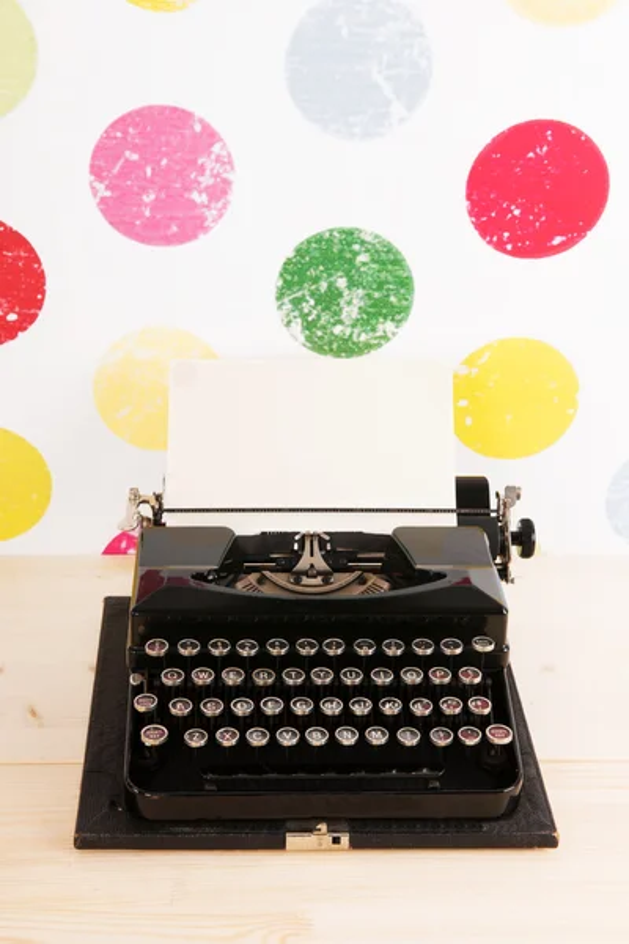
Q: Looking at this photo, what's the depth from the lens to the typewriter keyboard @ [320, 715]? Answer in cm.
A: 117.4
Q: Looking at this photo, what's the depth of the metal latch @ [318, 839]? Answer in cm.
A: 111.5
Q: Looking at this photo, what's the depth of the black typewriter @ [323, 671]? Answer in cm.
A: 116.1
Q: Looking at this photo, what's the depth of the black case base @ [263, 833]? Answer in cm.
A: 111.7
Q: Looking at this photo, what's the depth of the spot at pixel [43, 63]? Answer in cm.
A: 130.5
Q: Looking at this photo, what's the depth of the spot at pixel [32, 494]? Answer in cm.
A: 145.4
